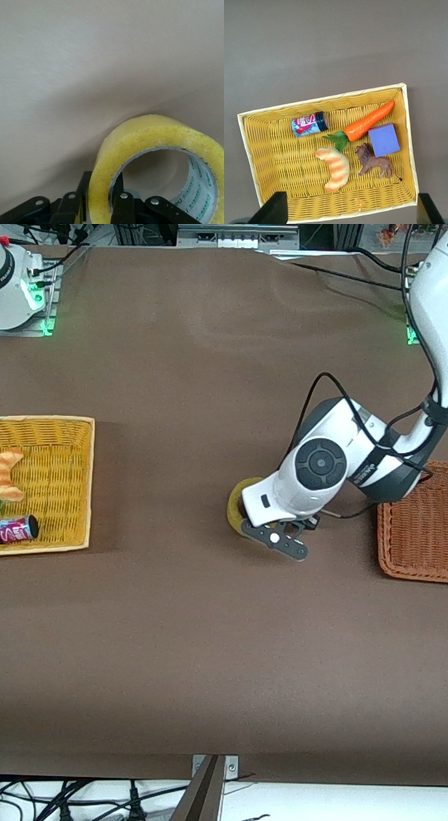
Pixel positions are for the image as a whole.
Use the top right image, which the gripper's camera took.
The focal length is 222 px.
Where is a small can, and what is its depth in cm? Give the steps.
Position in the image: (309, 124)
Opposite edges: (292, 129), (326, 120)
Size in pixels = √((326 − 292)² + (129 − 120)²) = 35 px
Physical size ≈ 8.3 cm
Distance from the camera = focal length × physical size ÷ size in pixels = 222 × 8.3 ÷ 35 = 52.6 cm
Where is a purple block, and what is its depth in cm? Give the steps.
Position in the image: (384, 139)
Opposite edges: (380, 126), (388, 154)
Size in pixels = √((388 − 380)² + (154 − 126)²) = 29 px
Physical size ≈ 6.8 cm
Distance from the camera = focal length × physical size ÷ size in pixels = 222 × 6.8 ÷ 29 = 52.1 cm
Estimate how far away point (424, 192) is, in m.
0.59
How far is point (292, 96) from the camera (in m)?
0.56
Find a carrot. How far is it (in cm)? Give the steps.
Position in the image: (368, 122)
Opposite edges: (346, 136), (392, 109)
Size in pixels = √((392 − 346)² + (136 − 109)²) = 53 px
Physical size ≈ 12.6 cm
Distance from the camera = focal length × physical size ÷ size in pixels = 222 × 12.6 ÷ 53 = 52.8 cm
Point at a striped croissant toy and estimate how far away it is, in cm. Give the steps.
Position in the image: (334, 169)
Opposite edges: (329, 147), (340, 187)
Size in pixels = √((340 − 329)² + (187 − 147)²) = 41 px
Physical size ≈ 10.2 cm
Distance from the camera = focal length × physical size ÷ size in pixels = 222 × 10.2 ÷ 41 = 55.2 cm
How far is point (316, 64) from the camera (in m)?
0.55
